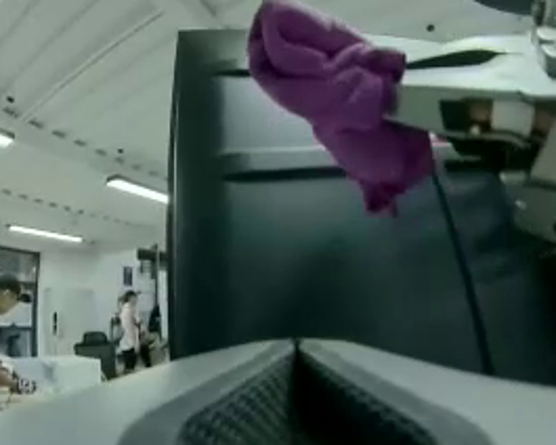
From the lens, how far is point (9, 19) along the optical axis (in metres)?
1.29

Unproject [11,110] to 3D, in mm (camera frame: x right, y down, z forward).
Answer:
(-2188, -850, 2047)

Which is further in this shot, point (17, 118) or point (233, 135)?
point (17, 118)

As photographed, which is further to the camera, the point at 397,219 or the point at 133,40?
the point at 133,40

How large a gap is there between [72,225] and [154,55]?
11.451ft

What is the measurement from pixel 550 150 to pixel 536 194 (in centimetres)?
3.1

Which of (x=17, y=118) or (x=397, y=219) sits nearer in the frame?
(x=397, y=219)

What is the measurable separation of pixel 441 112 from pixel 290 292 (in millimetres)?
190

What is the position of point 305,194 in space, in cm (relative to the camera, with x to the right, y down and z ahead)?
(2.7, -2.8, 30.7)

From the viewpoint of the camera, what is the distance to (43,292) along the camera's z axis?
4.95 m

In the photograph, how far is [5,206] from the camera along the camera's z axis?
11.966 ft

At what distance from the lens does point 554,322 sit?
28.4 cm

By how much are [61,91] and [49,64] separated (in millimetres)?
298

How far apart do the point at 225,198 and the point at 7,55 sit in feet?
7.78

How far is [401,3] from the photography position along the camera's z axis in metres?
1.57

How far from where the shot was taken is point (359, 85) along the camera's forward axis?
0.17m

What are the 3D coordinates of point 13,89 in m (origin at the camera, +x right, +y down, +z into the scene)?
(-1.987, -0.931, 1.838)

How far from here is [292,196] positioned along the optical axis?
1.001 ft

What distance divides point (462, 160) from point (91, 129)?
2.98 meters

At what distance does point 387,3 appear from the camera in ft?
5.16

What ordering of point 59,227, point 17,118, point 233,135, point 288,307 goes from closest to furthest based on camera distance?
1. point 288,307
2. point 233,135
3. point 17,118
4. point 59,227

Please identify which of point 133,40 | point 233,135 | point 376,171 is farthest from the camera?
point 133,40

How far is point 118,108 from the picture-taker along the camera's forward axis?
7.565 feet
